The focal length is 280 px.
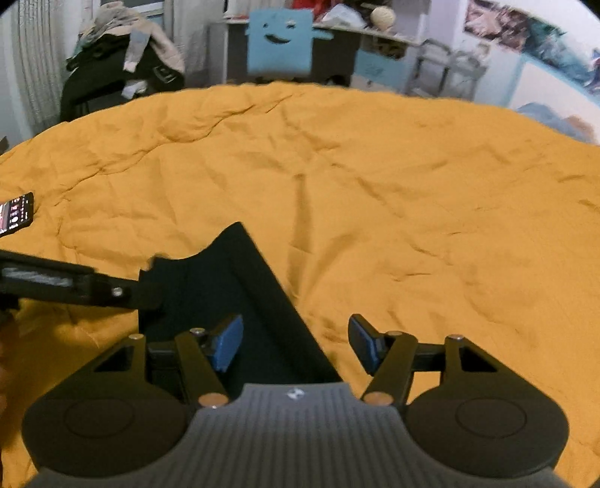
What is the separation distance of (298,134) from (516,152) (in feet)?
1.699

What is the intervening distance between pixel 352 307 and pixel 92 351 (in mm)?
203

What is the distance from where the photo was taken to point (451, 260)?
0.833ft

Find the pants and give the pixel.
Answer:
(233, 293)

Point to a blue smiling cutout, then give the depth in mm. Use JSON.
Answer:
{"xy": [279, 39], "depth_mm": 1170}

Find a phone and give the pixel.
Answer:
(15, 216)

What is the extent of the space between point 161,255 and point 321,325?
0.148 metres

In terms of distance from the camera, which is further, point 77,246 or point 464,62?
point 464,62

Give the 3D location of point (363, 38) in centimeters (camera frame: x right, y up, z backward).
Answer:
(39.1, 128.4, -127.5)

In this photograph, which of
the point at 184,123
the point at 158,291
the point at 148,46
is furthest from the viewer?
the point at 148,46

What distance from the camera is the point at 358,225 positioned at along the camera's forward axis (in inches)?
10.66

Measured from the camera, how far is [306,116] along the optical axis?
1.274ft

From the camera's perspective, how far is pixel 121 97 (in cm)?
136.8

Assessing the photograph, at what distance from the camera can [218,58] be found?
161.1 centimetres

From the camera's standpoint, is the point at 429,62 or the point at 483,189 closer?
the point at 483,189

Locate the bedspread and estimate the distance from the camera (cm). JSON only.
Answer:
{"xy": [375, 188], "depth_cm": 31.6}

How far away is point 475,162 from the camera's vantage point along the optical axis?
414mm

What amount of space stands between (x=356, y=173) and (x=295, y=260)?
0.522 feet

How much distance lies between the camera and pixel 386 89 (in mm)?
1285

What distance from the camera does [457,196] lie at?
0.339 meters

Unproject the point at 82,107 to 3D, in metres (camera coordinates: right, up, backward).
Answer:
(-1.383, 0.940, -1.221)
